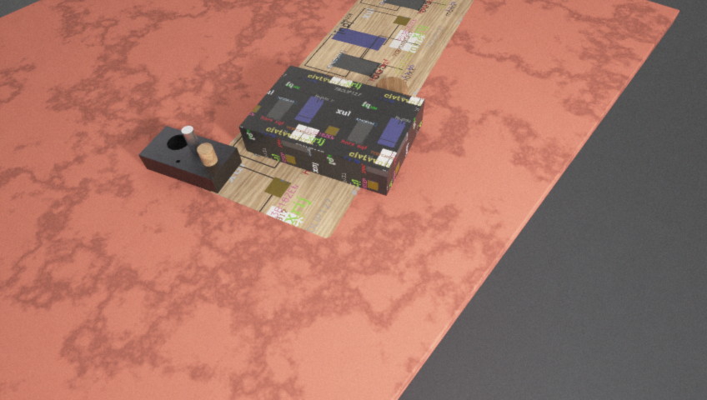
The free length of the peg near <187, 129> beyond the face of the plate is 0.037 metres.
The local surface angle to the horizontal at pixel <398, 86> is 0 deg.
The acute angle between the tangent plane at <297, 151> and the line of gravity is 0 deg.
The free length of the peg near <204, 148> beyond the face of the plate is 0.024 metres.
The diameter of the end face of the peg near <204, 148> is 0.020 metres.
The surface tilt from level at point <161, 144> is 0 deg.
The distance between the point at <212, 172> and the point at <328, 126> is 0.166 metres.
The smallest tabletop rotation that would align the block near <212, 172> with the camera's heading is 64 deg.
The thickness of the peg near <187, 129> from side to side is 0.015 metres.
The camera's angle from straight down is 37 deg.
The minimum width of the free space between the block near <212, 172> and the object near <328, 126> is 0.020 metres.
